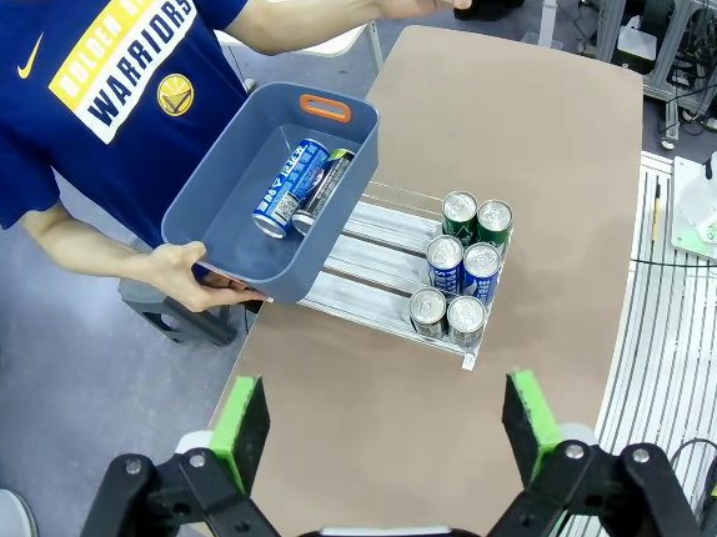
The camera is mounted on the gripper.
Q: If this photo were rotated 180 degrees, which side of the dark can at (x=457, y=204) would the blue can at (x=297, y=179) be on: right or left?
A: right
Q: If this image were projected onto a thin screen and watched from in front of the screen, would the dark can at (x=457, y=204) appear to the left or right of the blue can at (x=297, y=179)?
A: right
